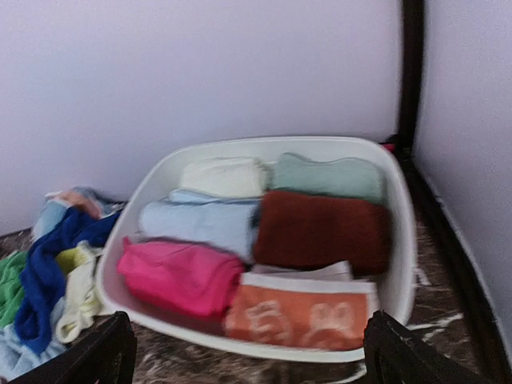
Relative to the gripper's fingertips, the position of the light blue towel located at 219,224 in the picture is higher.
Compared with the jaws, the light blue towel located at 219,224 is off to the left.
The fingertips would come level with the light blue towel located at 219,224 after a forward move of 20.9 cm.
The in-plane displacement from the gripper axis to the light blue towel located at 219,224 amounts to 3.5 cm to the left and 8.4 cm down.
